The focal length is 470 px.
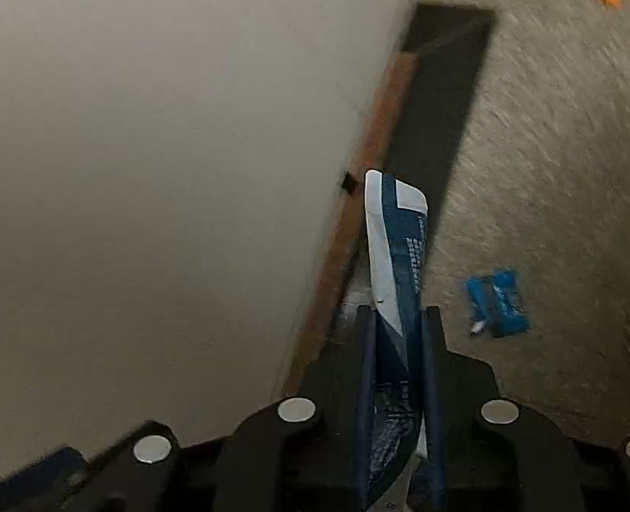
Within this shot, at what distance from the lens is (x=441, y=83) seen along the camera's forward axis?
69.2 centimetres

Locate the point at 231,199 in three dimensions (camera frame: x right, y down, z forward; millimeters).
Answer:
(-88, -57, 484)

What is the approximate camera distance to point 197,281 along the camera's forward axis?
47.4 centimetres

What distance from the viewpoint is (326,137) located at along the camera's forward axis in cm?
61.0

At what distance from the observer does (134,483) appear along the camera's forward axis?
6.8 cm

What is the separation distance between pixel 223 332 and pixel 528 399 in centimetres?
39.6

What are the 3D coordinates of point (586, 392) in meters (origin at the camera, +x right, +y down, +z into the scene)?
(0.343, 0.190, 0.519)

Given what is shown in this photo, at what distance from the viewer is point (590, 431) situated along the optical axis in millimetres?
507

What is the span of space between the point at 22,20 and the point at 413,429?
1.039ft

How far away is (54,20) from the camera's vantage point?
0.837 feet

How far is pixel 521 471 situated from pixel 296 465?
0.122 feet

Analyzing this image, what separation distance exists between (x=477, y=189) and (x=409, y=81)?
0.225m

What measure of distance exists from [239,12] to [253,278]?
0.985ft

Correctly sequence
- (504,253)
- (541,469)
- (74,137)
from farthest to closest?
(504,253) > (74,137) > (541,469)

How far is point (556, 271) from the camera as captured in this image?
56.7 centimetres

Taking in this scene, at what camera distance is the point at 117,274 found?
380mm

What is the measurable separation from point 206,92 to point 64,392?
29.6cm

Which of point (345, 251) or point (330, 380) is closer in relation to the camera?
point (330, 380)

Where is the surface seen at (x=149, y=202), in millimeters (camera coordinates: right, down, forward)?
(-146, -43, 390)

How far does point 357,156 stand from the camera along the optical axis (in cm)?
70.5

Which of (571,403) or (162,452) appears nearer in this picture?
(162,452)

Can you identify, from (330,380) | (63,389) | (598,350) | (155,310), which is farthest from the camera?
(598,350)

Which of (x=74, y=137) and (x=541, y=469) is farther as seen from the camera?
(x=74, y=137)
